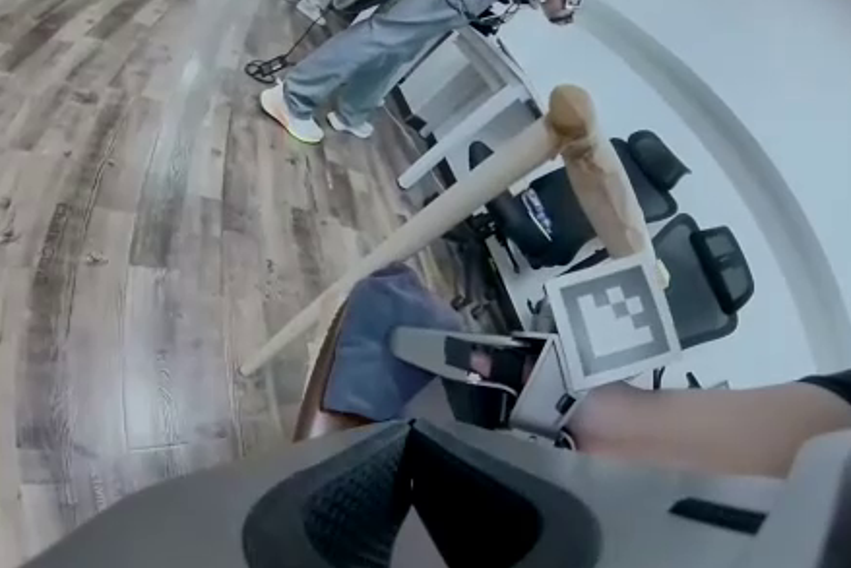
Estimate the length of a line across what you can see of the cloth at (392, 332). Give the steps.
Physical size ≈ 12.1 cm
Opposite edges: (348, 412), (420, 284)
Apparent size = √((420 - 348)² + (412 - 284)²) = 147 px
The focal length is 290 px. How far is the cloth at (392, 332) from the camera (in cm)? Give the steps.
Distance = focal length · physical size / apparent size = 290 · 12.1 / 147 = 23.9 cm
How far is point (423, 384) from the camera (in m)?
0.226
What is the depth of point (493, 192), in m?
0.209
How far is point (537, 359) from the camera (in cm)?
15.8
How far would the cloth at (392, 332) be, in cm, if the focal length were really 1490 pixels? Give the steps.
Distance = focal length · physical size / apparent size = 1490 · 12.1 / 147 = 122.6 cm
